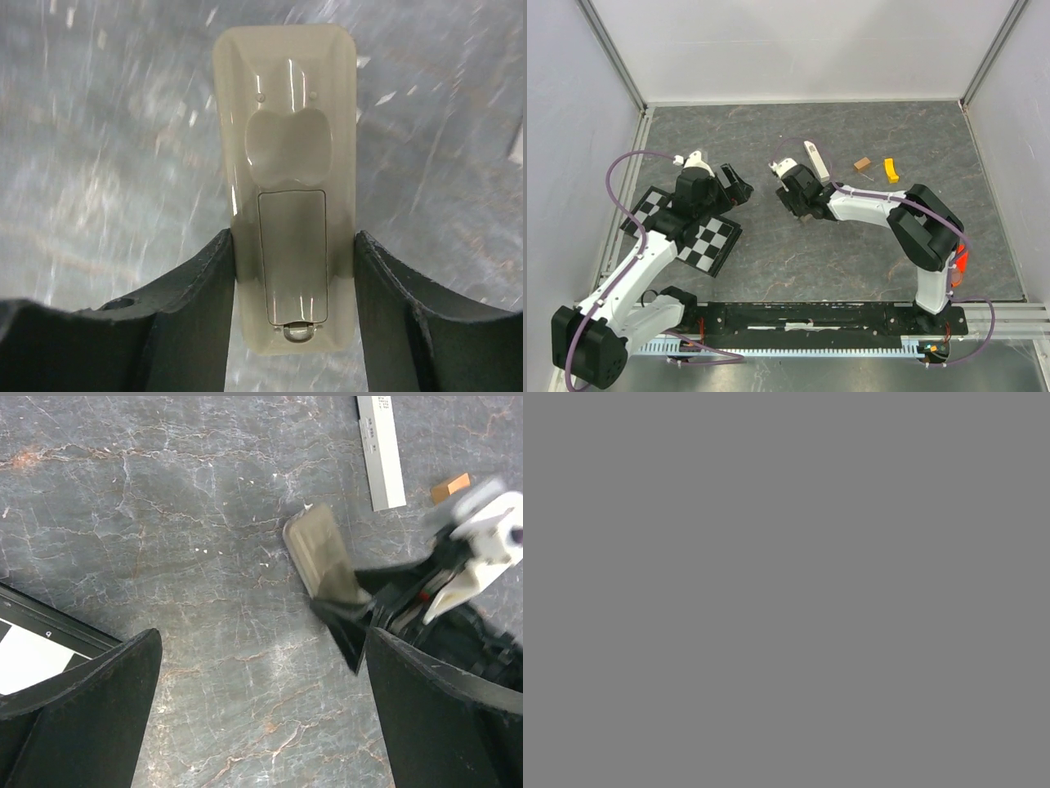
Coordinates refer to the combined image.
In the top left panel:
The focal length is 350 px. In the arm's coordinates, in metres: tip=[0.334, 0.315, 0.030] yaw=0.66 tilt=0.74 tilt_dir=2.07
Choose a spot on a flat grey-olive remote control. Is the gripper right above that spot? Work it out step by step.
Flat grey-olive remote control: at (290, 188)
Spot straight below the gripper: (296, 237)
Offset right in the picture ≈ -0.004 m
Offset up in the picture ≈ 0.024 m
Picture right, in the arm's axes = (cos(yaw), sin(yaw)) = (cos(0.66), sin(0.66)) = (0.790, 0.613)
Picture up, in the arm's axes = (-sin(yaw), cos(yaw)) = (-0.613, 0.790)
Move = offset right × picture right + offset up × picture up = -0.004 × (0.790, 0.613) + 0.024 × (-0.613, 0.790) = (-0.018, 0.017) m
Target = tip + move = (0.334, 0.315) + (-0.018, 0.017) = (0.316, 0.332) m
Distance to move = √((-0.018)² + 0.017²) = 0.025 m
Lined up (within 0.02 m)? 0.025 ≥ 0.02, so no
